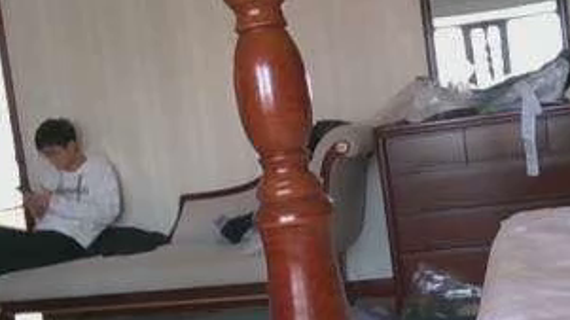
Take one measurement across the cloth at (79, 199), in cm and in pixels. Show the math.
Real span ≈ 34.7 cm
Opposite edges: (52, 196), (119, 205)
Span in pixels = √((119 - 52)² + (205 - 196)²) = 68 px
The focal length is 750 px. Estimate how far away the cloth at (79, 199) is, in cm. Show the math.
Depth = focal length × real span / span in pixels = 750 × 34.7 / 68 = 382.7 cm
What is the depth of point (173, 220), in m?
4.16
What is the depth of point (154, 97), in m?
4.12
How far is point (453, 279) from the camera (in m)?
3.38
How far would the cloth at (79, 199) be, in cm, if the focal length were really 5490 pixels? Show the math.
Depth = focal length × real span / span in pixels = 5490 × 34.7 / 68 = 2801.5 cm
